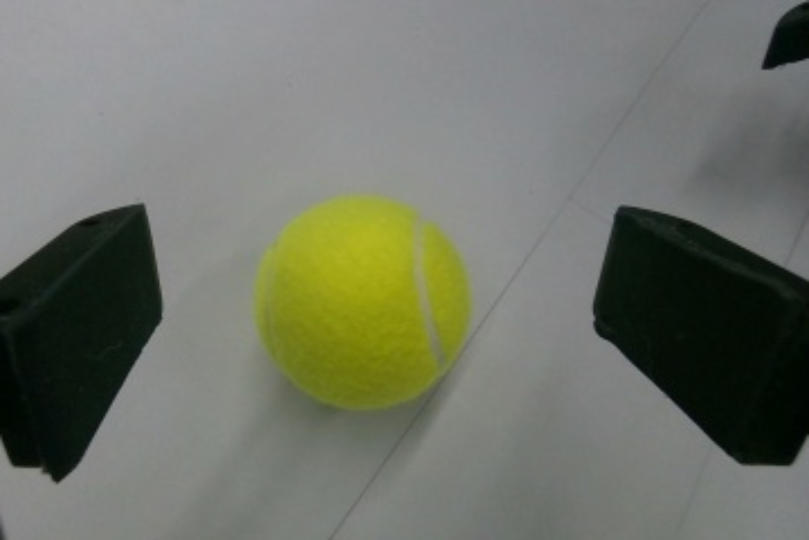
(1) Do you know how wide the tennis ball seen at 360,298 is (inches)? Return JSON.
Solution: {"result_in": 2.4}
